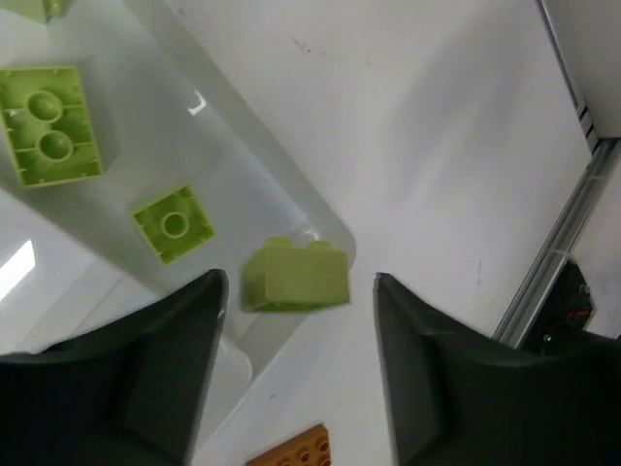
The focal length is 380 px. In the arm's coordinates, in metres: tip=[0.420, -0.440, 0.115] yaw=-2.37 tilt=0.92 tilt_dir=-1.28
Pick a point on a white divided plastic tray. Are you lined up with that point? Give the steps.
White divided plastic tray: at (173, 125)
Spot straight below the gripper: (295, 279)
Offset right in the image: about -0.026 m
Offset up in the image: about 0.070 m
Image right, in the arm's axes = (cos(yaw), sin(yaw)) = (cos(-2.37), sin(-2.37)) = (-0.717, -0.697)
Image up, in the arm's axes = (-sin(yaw), cos(yaw)) = (0.697, -0.717)
Move = offset right * image right + offset up * image up = -0.026 * (-0.717, -0.697) + 0.070 * (0.697, -0.717) = (0.067, -0.032) m
Target = tip + move = (0.420, -0.440) + (0.067, -0.032) = (0.487, -0.472) m
Distance to move = sqrt(0.067^2 + (-0.032)^2) = 0.074 m
Lined up (within 0.02 m)? 0.074 >= 0.02, so no
